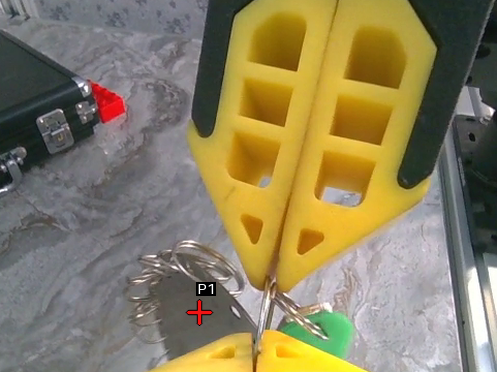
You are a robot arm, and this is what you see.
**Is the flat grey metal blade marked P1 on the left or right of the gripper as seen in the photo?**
Left.

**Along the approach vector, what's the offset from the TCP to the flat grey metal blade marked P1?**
158 millimeters.

